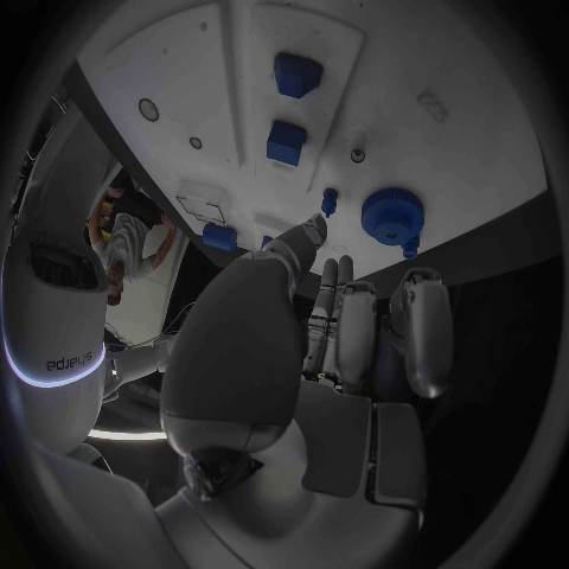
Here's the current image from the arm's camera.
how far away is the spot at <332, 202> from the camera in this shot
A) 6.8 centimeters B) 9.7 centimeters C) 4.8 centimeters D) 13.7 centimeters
D
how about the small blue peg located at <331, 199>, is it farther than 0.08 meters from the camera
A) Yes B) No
A
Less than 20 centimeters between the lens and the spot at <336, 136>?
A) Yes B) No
A
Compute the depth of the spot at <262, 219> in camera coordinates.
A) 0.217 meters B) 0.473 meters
A
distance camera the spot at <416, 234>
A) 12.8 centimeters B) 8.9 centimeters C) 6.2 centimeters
A
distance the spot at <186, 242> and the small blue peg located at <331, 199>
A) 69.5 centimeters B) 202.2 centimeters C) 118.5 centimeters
B
